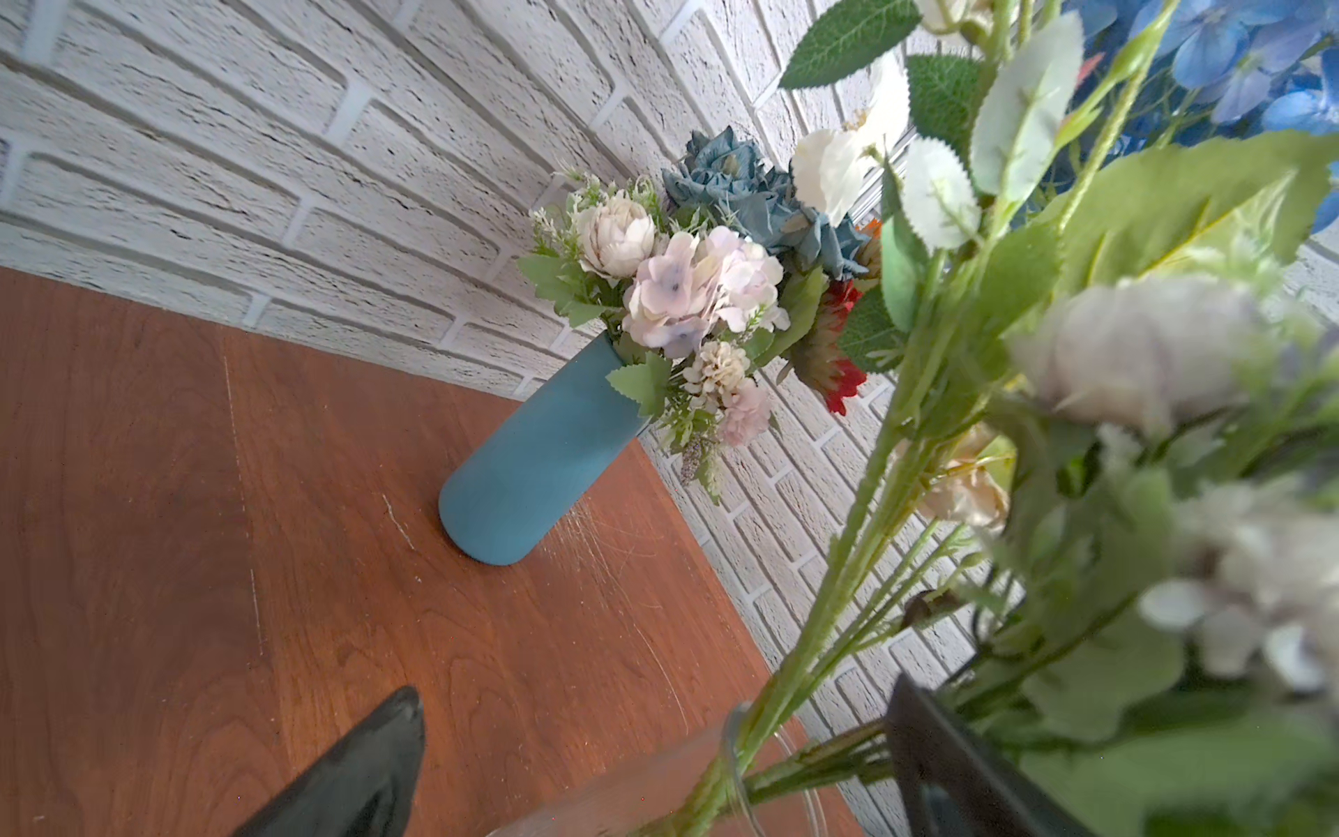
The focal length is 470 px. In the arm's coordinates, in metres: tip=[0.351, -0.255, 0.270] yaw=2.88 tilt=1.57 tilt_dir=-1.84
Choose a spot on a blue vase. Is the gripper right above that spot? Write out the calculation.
Blue vase: pixel (509, 495)
Spot straight below the gripper: below the picture
Offset right in the picture ~ -0.002 m
Offset up in the picture ~ 0.268 m
Picture right, in the arm's axes = (cos(yaw), sin(yaw)) = (cos(2.88), sin(2.88)) = (-0.966, 0.259)
Picture up, in the arm's axes = (-sin(yaw), cos(yaw)) = (-0.259, -0.966)
Move = offset right * picture right + offset up * picture up = -0.002 * (-0.966, 0.259) + 0.268 * (-0.259, -0.966) = (-0.067, -0.259) m
Goal = tip + move = (0.351, -0.255) + (-0.067, -0.259) = (0.284, -0.514) m
Distance to move = sqrt((-0.067)**2 + (-0.259)**2) = 0.268 m
Lined up (within 0.02 m)? 0.268 >= 0.02, so no
